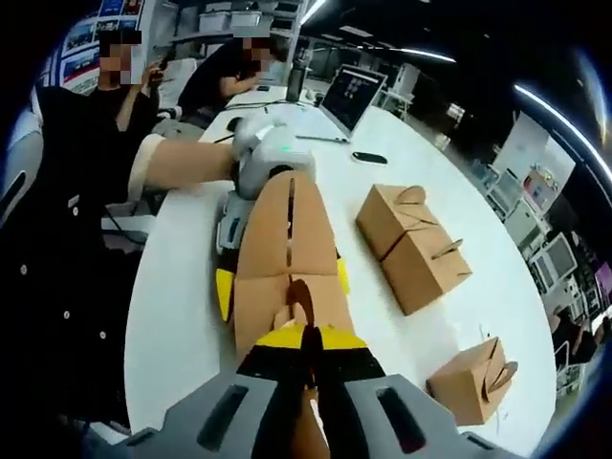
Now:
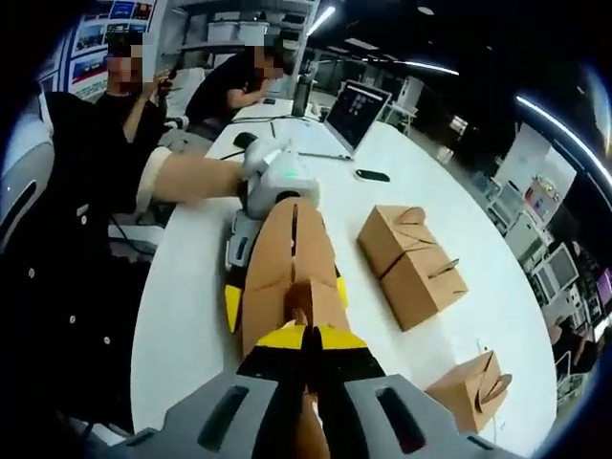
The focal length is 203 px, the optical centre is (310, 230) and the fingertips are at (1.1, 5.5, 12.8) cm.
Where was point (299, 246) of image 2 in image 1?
[296, 227]
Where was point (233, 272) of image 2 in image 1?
[225, 255]
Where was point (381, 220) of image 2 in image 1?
[380, 199]
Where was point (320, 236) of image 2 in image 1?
[318, 215]
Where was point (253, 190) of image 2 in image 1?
[245, 167]
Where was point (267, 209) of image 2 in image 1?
[260, 186]
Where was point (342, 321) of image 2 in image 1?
[343, 315]
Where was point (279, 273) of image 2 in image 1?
[274, 258]
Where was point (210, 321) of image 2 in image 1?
[204, 310]
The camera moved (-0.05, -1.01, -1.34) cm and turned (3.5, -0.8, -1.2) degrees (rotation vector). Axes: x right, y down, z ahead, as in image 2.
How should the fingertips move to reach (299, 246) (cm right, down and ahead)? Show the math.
Same point in image 1: (296, 227)
Lens distortion: small
With the camera's turn undone = (296, 227) rotated by (-3.5, 0.8, 1.2) degrees = (299, 239)
Parallax in y = 239 - 246 = -7 px, too small to triangulate
Depth by eye: about 16.2 cm
Right of the camera = (x - centre x) * depth / focal length = (299 - 310) * 16.2 / 203 = -0.9 cm
Down from the camera = (y - centre y) * depth / focal length = (246 - 230) * 16.2 / 203 = 1.3 cm
Offset = (right, down, depth) - fingertips = (-0.9, 1.3, 16.2) - (1.1, 5.5, 12.8) = (-2.0, -4.2, 3.4) cm
Would the fingertips close on that exact spot? no
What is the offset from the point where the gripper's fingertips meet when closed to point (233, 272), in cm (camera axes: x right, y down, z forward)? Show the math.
Same point in image 1: (225, 255)
Lens distortion: small
With the camera's turn undone = (225, 255) rotated by (-3.5, 0.8, 1.2) degrees = (227, 266)
Parallax in x = 227 - 233 = -6 px, too small to triangulate
Depth by eye: about 19.8 cm
Right of the camera: about -8.0 cm
Down from the camera: about 4.4 cm
Offset = (right, down, depth) - fingertips = (-8.0, 4.4, 19.8) - (1.1, 5.5, 12.8) = (-9.1, -1.1, 7.0) cm
Would the fingertips close on that exact spot? no
